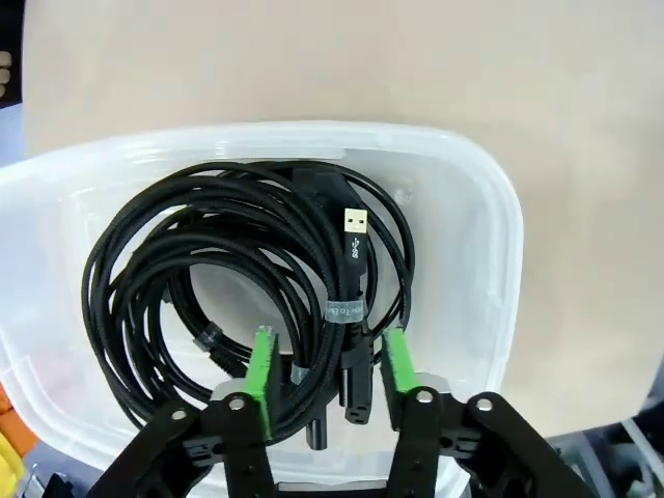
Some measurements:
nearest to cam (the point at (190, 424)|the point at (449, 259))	point at (190, 424)
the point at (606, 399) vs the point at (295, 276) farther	point at (606, 399)
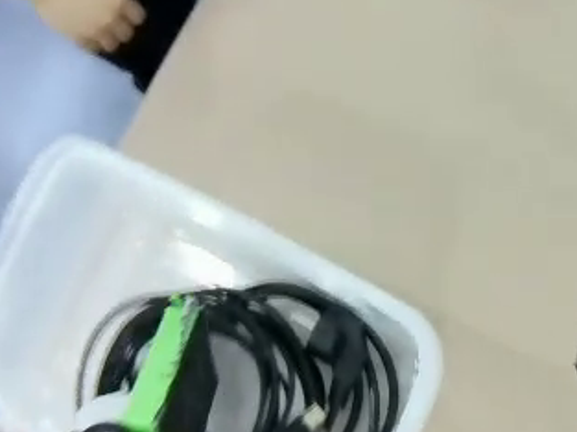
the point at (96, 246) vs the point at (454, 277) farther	point at (96, 246)
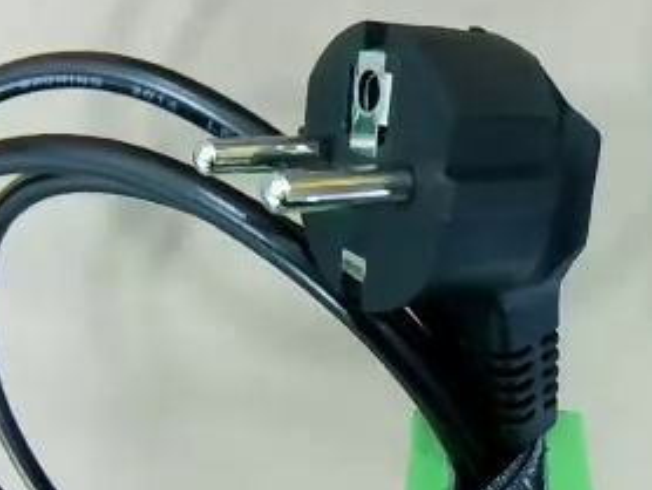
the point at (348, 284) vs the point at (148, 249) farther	point at (148, 249)
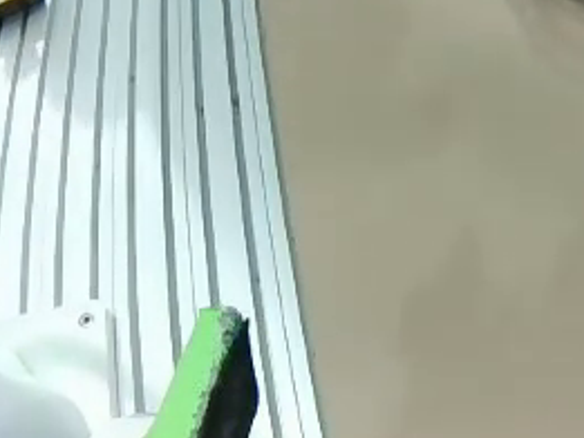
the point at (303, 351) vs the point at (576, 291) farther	point at (303, 351)
